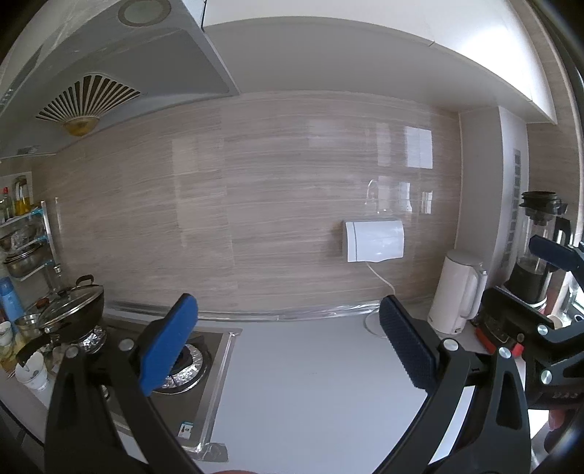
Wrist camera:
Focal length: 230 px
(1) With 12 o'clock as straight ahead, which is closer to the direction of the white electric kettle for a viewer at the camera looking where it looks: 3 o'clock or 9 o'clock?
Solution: 3 o'clock
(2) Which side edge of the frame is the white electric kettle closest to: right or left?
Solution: Right
